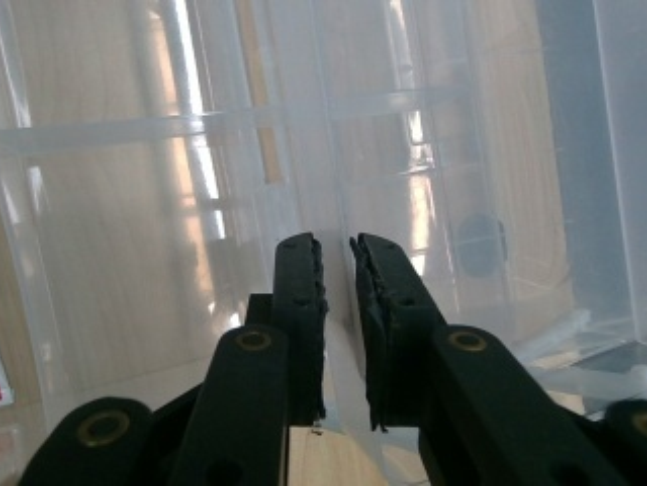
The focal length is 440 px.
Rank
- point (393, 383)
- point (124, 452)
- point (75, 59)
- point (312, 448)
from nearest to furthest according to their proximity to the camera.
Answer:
point (124, 452) → point (393, 383) → point (75, 59) → point (312, 448)

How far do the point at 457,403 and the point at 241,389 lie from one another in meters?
0.030

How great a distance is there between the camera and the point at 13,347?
239mm

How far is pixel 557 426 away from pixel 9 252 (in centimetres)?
27.6

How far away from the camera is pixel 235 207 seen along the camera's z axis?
28.4cm

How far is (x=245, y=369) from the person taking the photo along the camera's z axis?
0.209 feet

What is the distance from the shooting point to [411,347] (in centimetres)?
7.7

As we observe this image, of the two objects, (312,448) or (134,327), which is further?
(312,448)

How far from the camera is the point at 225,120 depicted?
0.280 metres

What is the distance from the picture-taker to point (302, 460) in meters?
0.296

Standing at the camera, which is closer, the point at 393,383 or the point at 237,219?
the point at 393,383

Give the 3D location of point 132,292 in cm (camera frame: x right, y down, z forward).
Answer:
(-11.7, 3.0, 26.2)

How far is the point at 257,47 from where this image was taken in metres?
0.283

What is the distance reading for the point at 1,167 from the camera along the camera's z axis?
23.5 cm

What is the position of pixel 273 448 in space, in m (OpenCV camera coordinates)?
(-0.006, 0.024, 0.050)

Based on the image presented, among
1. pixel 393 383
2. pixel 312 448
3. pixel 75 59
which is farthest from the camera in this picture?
pixel 312 448

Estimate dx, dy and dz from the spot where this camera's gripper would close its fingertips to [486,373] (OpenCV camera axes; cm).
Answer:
(2.1, 1.2, -4.9)

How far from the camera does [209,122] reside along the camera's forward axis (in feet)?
0.907

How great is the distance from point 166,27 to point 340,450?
30.1 cm

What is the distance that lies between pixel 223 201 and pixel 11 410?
17.2cm

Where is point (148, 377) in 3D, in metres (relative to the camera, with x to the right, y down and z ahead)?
(-0.108, 0.083, 0.265)

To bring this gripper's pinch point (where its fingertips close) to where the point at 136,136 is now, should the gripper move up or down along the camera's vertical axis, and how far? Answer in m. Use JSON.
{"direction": "up", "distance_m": 0.071}

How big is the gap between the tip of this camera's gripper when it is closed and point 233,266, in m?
0.183

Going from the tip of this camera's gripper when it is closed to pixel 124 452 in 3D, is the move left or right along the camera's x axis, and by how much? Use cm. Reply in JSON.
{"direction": "left", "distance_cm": 2.6}

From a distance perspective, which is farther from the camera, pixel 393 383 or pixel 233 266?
pixel 233 266

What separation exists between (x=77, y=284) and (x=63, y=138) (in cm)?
8.6
